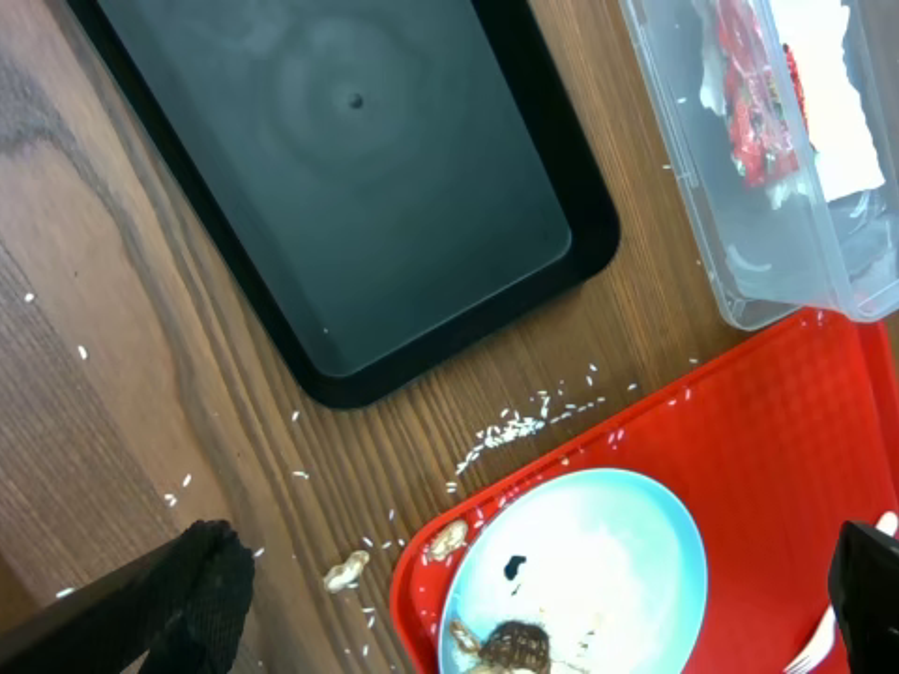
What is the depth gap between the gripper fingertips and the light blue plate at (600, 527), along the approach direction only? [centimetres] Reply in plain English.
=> 22.3 centimetres or so.
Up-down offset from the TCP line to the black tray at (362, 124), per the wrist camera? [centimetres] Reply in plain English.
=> Offset is 3.3 centimetres up.
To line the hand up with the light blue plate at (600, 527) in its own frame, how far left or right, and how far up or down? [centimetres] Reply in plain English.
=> It's 3.9 centimetres right and 20.6 centimetres down in the gripper's frame.
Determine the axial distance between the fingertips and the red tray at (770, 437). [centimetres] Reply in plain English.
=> About 29.9 centimetres along the axis.
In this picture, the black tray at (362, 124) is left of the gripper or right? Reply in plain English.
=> Looks like left.
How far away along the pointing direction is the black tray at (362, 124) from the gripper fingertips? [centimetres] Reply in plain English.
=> Something like 26.1 centimetres.
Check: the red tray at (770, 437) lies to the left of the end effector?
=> No.
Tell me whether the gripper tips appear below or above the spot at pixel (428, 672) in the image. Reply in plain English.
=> In the image, the gripper tips are above the spot at pixel (428, 672).
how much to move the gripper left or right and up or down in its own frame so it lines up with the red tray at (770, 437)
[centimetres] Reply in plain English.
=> Aligning the claw with the red tray at (770, 437) in the gripper's frame takes 17.0 centimetres right and 19.0 centimetres down.
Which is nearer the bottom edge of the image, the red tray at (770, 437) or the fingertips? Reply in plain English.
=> The fingertips are nearer the bottom of the image than the red tray at (770, 437).
